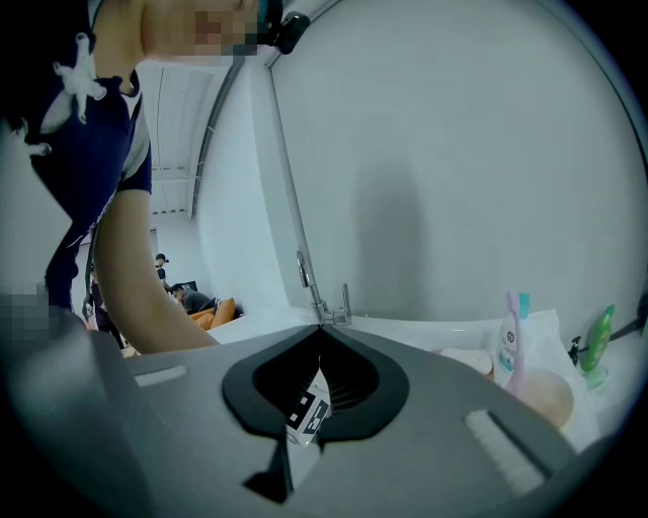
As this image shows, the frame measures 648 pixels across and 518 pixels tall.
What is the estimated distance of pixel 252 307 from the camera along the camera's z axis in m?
1.023

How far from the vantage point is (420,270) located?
0.429m

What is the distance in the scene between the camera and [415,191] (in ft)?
1.301

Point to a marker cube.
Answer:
[307, 406]

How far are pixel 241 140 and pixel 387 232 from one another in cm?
96.0

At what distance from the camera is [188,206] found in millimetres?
2951

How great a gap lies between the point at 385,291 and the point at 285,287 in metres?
0.399

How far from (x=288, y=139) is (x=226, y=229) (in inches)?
34.40

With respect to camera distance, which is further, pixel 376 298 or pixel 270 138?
pixel 270 138

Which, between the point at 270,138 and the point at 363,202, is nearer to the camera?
the point at 363,202

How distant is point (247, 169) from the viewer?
70.3 cm

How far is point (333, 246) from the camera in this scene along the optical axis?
631 mm

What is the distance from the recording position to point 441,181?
34.2cm

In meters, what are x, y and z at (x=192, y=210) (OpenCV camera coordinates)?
(-3.378, -1.156, 3.213)

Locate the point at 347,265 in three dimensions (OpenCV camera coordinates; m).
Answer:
(0.100, 0.041, 0.601)

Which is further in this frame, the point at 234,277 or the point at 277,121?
the point at 234,277

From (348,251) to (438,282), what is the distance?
33.1 cm

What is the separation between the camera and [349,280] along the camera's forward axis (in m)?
0.607

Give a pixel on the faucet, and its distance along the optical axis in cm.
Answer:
(318,311), 38.6 cm

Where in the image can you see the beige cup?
(547, 396)
